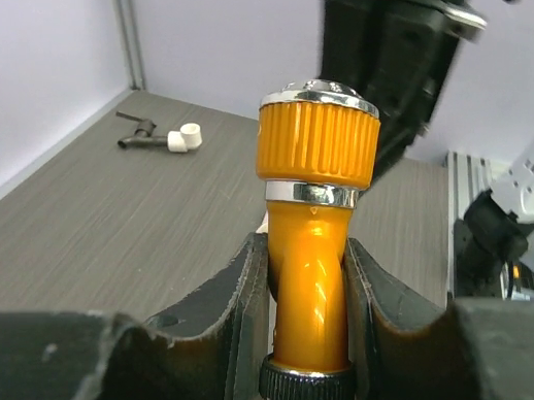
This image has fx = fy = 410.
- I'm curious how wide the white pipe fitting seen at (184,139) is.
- 2.4 in.
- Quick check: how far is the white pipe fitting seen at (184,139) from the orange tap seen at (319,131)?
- 26.2 in.
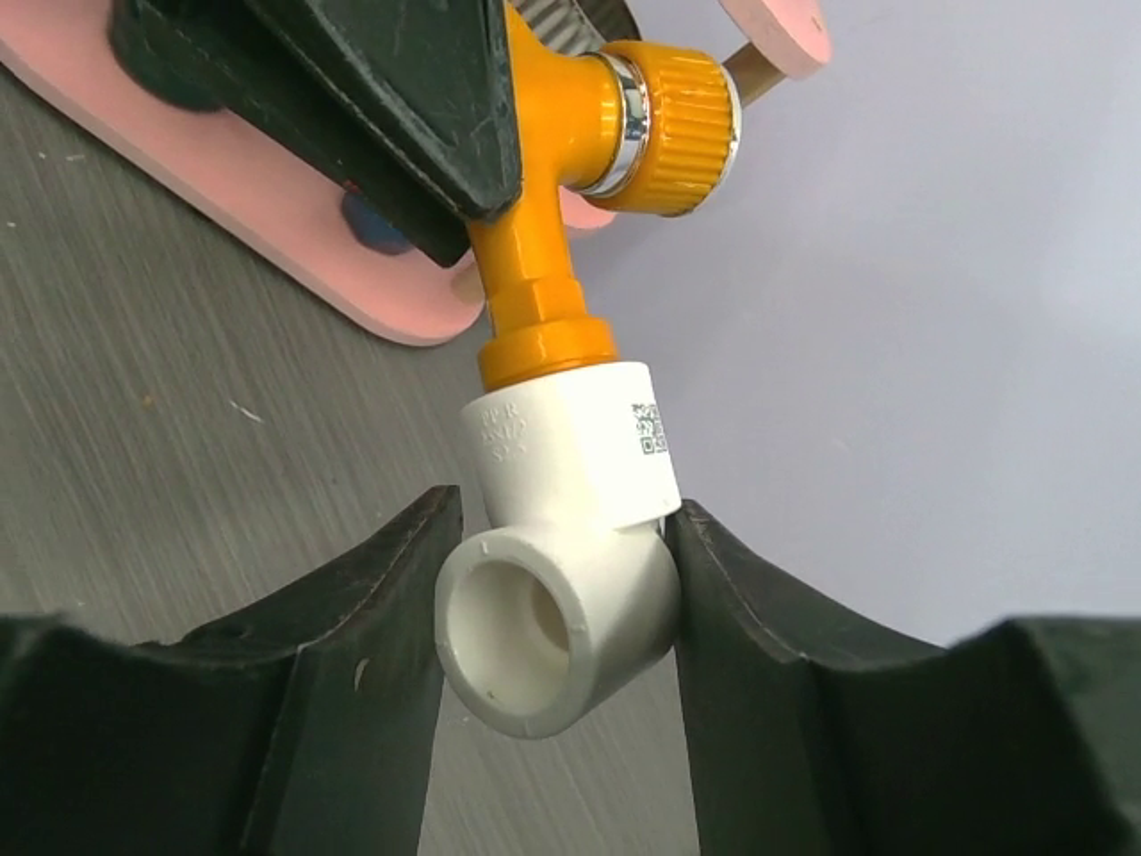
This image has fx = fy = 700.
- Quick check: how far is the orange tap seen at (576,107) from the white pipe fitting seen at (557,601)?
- 3.7 in.
